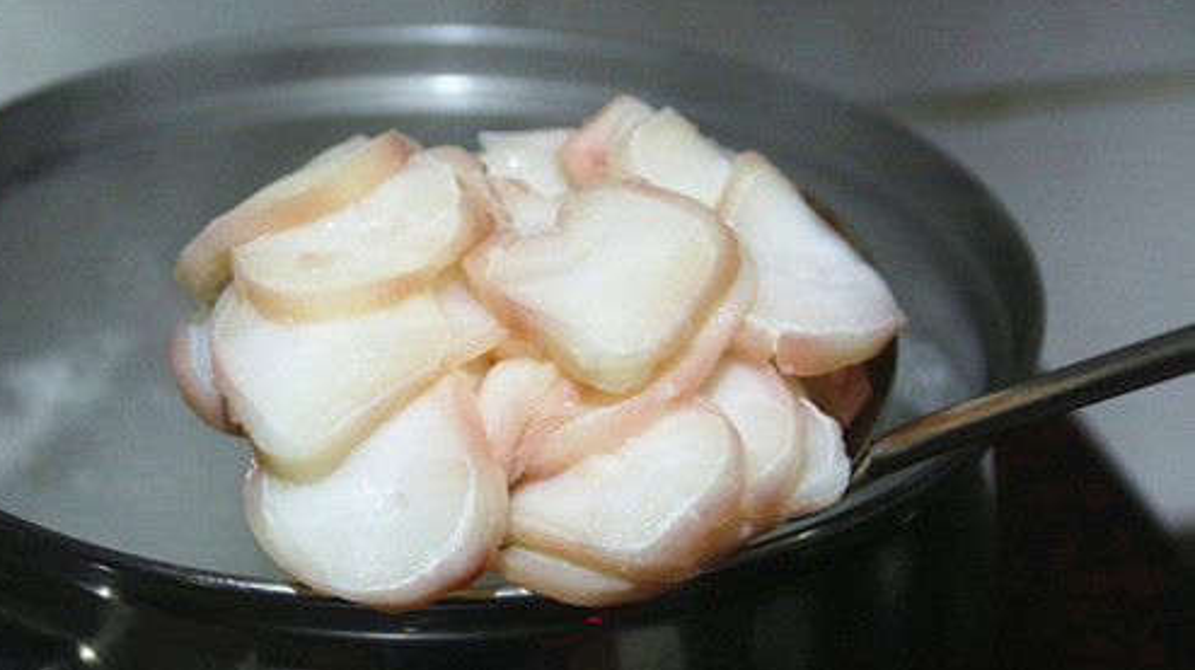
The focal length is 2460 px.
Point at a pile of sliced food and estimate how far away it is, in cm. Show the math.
Pixel: (526, 356)
Edge pixels: (177, 371), (903, 320)
Apparent size = √((903 - 177)² + (371 - 320)²) = 728 px
Real size ≈ 12.0 cm
Depth = focal length × real size / apparent size = 2460 × 12.0 / 728 = 40.5 cm
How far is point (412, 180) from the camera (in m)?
0.431
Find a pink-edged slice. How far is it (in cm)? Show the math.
Pixel: (393, 506)
Edge pixels: (274, 559), (494, 460)
Apparent size = √((494 - 274)² + (559 - 460)²) = 241 px
Real size ≈ 3.8 cm
Depth = focal length × real size / apparent size = 2460 × 3.8 / 241 = 38.8 cm
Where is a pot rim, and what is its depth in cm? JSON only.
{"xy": [291, 596], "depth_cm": 38.1}
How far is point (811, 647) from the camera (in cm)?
41.0
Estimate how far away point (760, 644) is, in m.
0.405
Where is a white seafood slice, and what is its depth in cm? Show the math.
Pixel: (610, 279)
Edge pixels: (485, 303), (739, 257)
Apparent size = √((739 - 485)² + (303 - 257)²) = 258 px
Real size ≈ 4.3 cm
Depth = focal length × real size / apparent size = 2460 × 4.3 / 258 = 41.0 cm
